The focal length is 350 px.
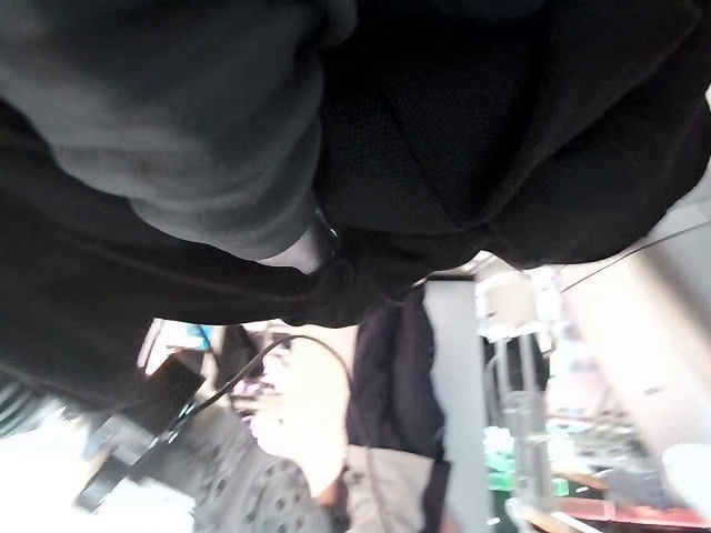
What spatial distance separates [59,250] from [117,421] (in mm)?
136

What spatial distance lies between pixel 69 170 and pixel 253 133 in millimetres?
43

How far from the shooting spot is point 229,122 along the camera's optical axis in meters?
0.063

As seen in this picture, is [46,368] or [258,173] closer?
[258,173]

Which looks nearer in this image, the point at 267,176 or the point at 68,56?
the point at 68,56

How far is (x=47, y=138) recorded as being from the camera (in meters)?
0.068

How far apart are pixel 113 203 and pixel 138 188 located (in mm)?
44

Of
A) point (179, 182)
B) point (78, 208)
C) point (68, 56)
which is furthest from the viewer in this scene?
point (78, 208)

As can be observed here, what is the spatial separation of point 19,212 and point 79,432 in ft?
0.544

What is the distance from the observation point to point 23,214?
14.4 centimetres

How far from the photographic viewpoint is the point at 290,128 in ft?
0.238

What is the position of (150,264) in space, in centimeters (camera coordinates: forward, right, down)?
(13.2, -7.0, -0.7)

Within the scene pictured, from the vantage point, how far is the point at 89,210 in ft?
0.360

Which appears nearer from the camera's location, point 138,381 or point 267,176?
point 267,176

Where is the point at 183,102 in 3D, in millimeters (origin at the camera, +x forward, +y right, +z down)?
(56, -25, -29)

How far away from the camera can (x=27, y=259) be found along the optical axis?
5.95 inches

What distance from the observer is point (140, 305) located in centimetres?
17.0

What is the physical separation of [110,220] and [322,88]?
82 millimetres

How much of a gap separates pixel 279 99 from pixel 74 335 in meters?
0.147

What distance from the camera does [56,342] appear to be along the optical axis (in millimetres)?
144

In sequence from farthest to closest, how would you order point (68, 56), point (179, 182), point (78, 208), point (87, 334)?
1. point (87, 334)
2. point (78, 208)
3. point (179, 182)
4. point (68, 56)

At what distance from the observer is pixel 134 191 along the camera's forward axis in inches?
3.06

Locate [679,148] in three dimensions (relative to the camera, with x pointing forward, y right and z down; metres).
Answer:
(0.110, 0.108, -0.043)
